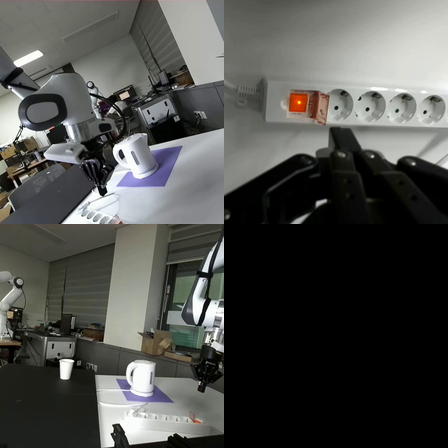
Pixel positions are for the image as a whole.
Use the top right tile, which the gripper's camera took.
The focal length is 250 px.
[request] Looking at this photo, what's the depth of pixel (240,177)? Give it in centimetres. Leave out the unit.
[reply] 31.6
[request] camera to the switch at pixel (298,102) distance pls
Give it in centimetres. Leave out the unit.
[reply] 28.0
[request] how far pixel (430,73) from the switch at pixel (298,102)
Give it in centimetres. Leave out the unit.
[reply] 19.8
[request] Length of the straight line joining pixel (389,182) and pixel (240,177)? Give it in centimetres. Leave out the unit.
[reply] 26.6
